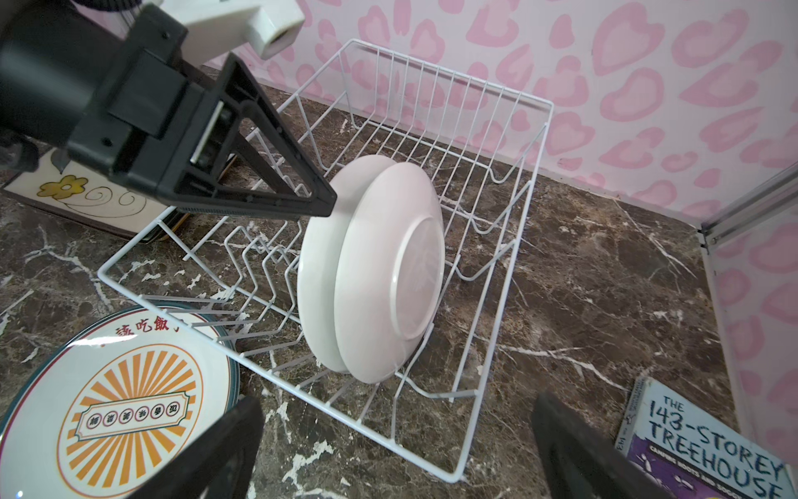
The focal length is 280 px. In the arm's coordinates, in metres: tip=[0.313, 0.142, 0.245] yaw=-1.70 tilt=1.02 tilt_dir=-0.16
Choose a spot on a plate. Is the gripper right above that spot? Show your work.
Plate: pixel (389, 277)
Where the gripper would land: (382, 427)
Error right in the image ≈ 0.001 m
Error up in the image ≈ 0.090 m
Image right, in the arm's axes = (cos(yaw), sin(yaw)) = (cos(-1.70), sin(-1.70)) = (-0.129, -0.992)
Image up, in the arm's axes = (-sin(yaw), cos(yaw)) = (0.992, -0.129)
Move = error right * image right + error up * image up = 0.001 * (-0.129, -0.992) + 0.090 * (0.992, -0.129) = (0.089, -0.013) m
Target = tip + move = (0.313, 0.142) + (0.089, -0.013) = (0.402, 0.129) m
Length of the move = sqrt(0.089^2 + (-0.013)^2) = 0.090 m
Lined up (within 0.02 m)? 0.090 >= 0.02, so no
